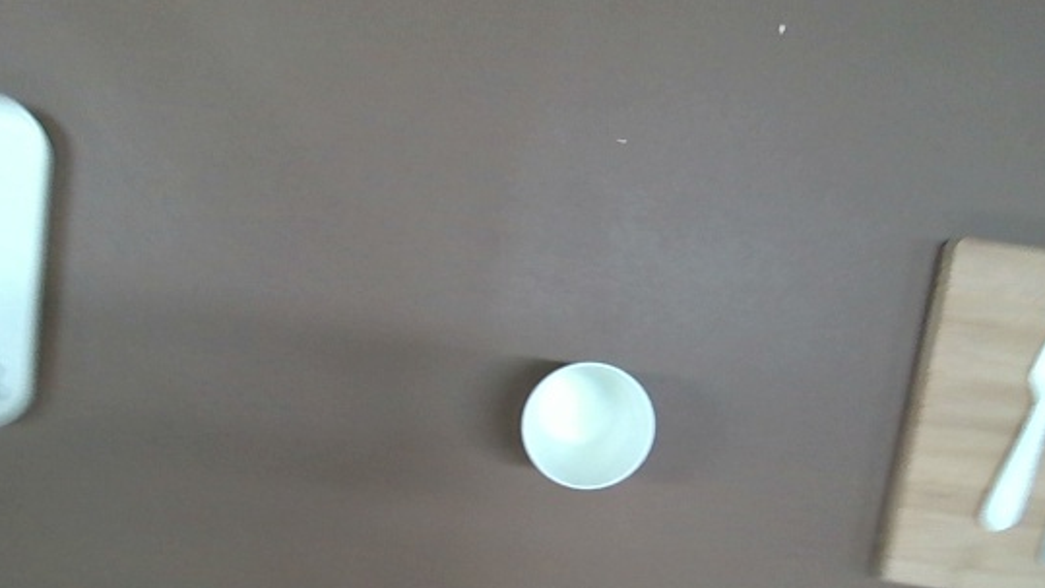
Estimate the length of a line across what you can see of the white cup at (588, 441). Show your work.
True size ~ 7.8 cm
Edges: (588, 363), (588, 488)
Size in pixels = 488 - 363 = 125 px
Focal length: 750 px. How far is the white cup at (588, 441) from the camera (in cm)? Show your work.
Distance = focal length * true size / size in pixels = 750 * 7.8 / 125 = 46.8 cm
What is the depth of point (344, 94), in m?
0.497
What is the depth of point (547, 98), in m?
0.496
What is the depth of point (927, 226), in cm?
50.2
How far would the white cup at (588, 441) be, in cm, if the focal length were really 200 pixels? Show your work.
Distance = focal length * true size / size in pixels = 200 * 7.8 / 125 = 12.5 cm
